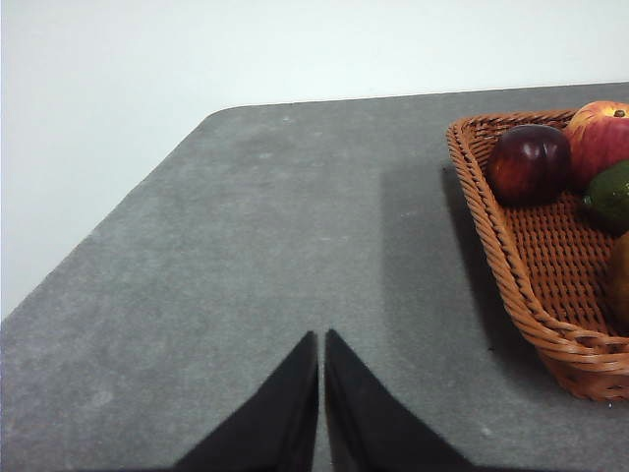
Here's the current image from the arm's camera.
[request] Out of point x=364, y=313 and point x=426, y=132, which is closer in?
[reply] point x=364, y=313
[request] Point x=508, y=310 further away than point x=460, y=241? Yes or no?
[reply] no
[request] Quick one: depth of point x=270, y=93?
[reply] 72 centimetres
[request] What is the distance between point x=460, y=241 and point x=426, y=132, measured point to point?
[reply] 26 centimetres
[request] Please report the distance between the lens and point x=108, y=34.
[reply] 70 centimetres
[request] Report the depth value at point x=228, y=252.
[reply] 38 centimetres
